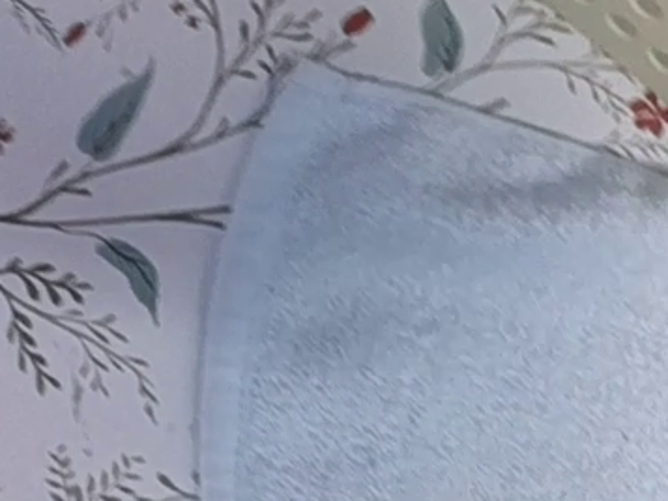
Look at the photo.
[request] In this picture, how far from the camera is the spot at pixel 573,17? I need it in m. No need to be exact. Number only.
[reply] 0.17
[request] Give the depth of the spot at pixel 590,150 relative to the camera. I need it in m. No need to be exact. Number only.
[reply] 0.17
[request] How far does the camera sit from the spot at pixel 249,341? I need it in m. No need to be exact. Number only.
[reply] 0.17
[request] What's the range from the camera to the spot at pixel 640,43? I need it in m. No need to be exact. Number only.
[reply] 0.15
